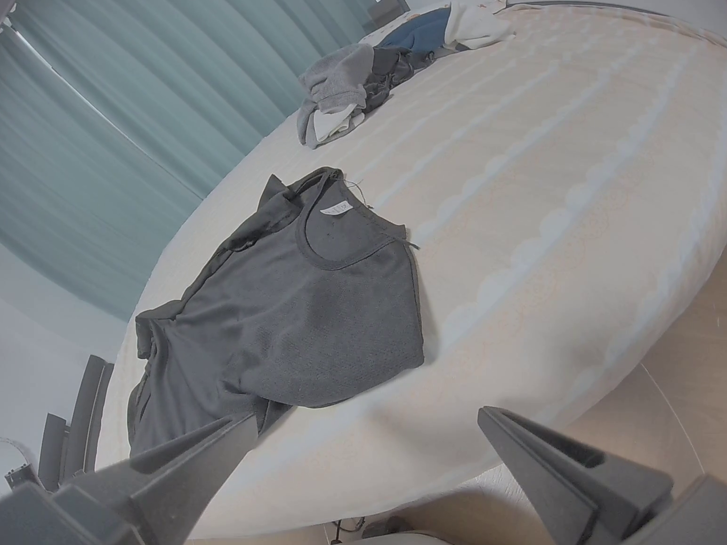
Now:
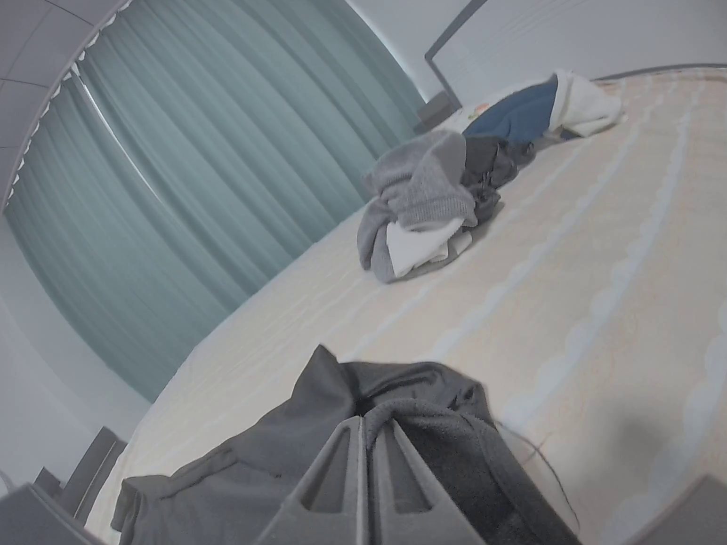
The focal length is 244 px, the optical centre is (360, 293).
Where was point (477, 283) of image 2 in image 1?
[357, 138]
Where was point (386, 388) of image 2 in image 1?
[305, 187]
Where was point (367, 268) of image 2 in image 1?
[304, 142]
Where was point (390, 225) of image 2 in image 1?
[316, 111]
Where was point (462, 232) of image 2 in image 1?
[358, 113]
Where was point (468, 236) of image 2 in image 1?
[362, 116]
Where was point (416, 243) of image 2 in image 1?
[328, 120]
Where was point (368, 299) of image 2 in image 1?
[303, 159]
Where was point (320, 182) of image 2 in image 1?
[269, 81]
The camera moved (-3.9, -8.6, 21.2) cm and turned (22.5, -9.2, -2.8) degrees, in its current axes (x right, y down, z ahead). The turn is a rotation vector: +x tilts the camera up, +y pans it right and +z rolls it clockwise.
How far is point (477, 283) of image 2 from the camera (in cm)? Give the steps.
Same point in image 1: (357, 138)
Lens distortion: too large to triangulate
Depth ~ 20.8 cm
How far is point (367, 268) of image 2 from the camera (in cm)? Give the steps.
Same point in image 1: (304, 142)
Lens distortion: too large to triangulate
Depth ~ 39.6 cm
